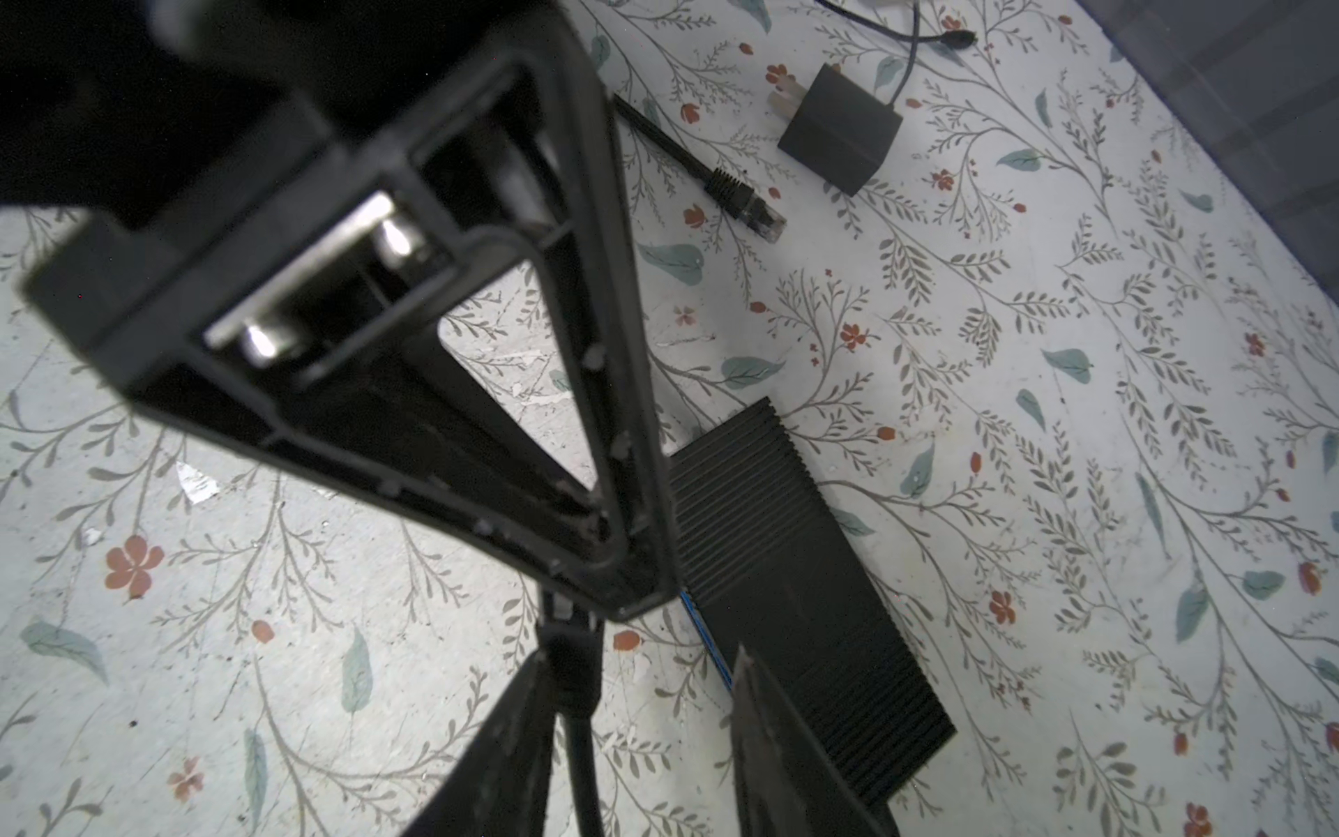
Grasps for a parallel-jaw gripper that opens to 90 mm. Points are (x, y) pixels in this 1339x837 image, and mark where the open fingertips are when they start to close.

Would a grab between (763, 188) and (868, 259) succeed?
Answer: No

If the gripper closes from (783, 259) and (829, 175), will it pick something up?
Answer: No

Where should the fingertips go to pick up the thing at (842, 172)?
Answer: [[785, 100], [879, 178]]

